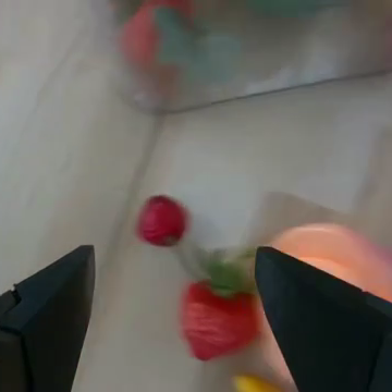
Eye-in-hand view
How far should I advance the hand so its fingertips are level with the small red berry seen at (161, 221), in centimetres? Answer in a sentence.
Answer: Counting only the direction the gripper points, the small red berry seen at (161, 221) is ahead of the jaw tips by 3.6 cm.
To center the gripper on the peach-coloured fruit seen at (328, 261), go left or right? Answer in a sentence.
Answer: To center on the peach-coloured fruit seen at (328, 261), the arm must translate right.
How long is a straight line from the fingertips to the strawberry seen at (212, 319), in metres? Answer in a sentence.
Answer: From the end effector fingertips to the strawberry seen at (212, 319) it is 0.043 m.
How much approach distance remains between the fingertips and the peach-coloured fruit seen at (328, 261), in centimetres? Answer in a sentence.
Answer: For the fingertips to be even with the peach-coloured fruit seen at (328, 261), the arm must advance 1.9 cm.
